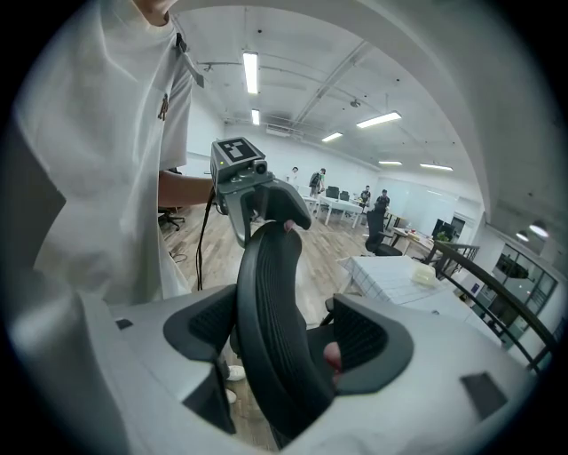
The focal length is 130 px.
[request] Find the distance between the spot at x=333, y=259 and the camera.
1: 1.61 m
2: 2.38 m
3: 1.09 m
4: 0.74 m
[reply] 2
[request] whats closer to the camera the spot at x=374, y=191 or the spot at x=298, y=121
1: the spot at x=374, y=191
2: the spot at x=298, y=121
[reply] 2
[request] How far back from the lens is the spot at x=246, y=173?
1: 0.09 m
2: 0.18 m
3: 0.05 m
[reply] 2
